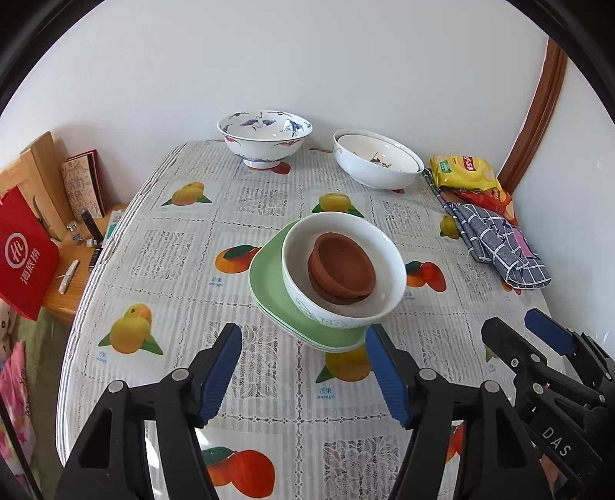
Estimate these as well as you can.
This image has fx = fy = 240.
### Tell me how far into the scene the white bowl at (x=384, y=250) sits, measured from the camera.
~242 mm.

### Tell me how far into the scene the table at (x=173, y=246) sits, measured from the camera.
~285 mm.

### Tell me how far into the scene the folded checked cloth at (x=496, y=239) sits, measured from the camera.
~322 mm.

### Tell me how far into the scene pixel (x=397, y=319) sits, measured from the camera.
~269 mm.

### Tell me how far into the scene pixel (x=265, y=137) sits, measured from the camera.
~455 mm.

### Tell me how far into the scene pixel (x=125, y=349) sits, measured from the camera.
~191 mm.

